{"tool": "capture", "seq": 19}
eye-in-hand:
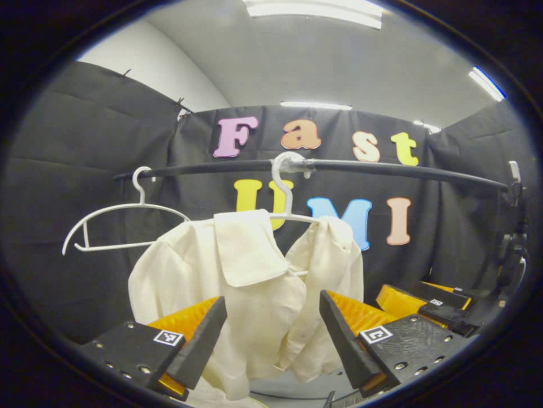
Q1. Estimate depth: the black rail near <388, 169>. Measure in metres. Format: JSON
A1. {"estimate_m": 0.22}

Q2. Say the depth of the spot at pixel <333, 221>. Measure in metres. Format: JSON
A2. {"estimate_m": 0.27}

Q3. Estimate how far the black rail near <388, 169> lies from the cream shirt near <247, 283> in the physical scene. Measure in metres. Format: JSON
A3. {"estimate_m": 0.26}

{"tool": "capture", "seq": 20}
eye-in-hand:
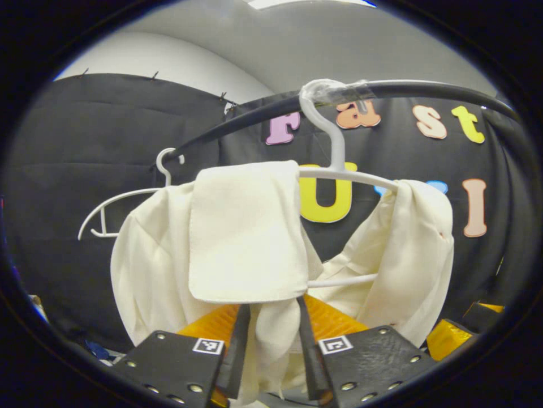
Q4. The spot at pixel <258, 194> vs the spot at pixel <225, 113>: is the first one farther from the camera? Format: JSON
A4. {"estimate": false}

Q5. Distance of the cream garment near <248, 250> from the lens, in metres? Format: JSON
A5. {"estimate_m": 0.09}

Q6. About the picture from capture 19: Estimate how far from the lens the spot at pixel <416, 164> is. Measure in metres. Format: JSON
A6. {"estimate_m": 0.82}

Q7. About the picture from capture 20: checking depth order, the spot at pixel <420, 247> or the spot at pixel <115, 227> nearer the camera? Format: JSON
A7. {"estimate": "spot at pixel <420, 247>"}

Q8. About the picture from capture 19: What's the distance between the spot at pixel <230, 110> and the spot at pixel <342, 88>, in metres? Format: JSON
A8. {"estimate_m": 1.96}

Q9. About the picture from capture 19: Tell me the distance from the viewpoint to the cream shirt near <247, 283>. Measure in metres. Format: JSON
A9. {"estimate_m": 0.18}

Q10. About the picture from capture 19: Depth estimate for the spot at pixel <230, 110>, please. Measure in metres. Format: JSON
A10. {"estimate_m": 1.14}

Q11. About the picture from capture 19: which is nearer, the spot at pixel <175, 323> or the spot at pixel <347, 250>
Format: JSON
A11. {"estimate": "spot at pixel <175, 323>"}

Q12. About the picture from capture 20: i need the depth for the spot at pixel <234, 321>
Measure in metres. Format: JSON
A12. {"estimate_m": 0.08}

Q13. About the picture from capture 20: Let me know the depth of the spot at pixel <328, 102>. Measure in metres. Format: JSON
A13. {"estimate_m": 0.12}

